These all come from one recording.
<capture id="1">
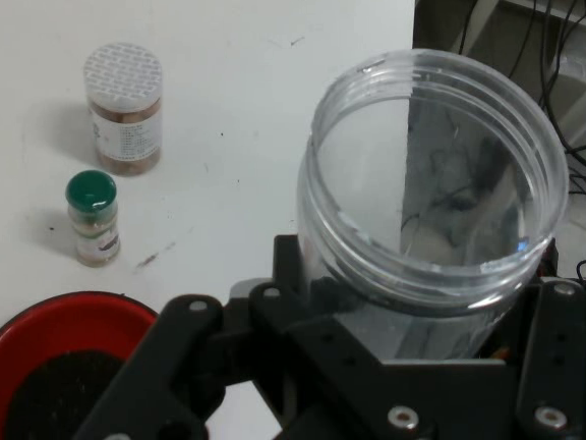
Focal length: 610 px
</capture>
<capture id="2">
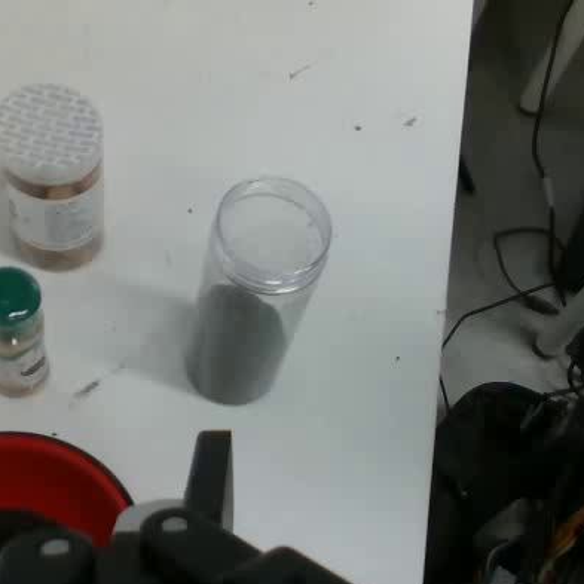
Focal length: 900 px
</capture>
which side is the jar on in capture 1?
Left.
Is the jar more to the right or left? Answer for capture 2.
Left.
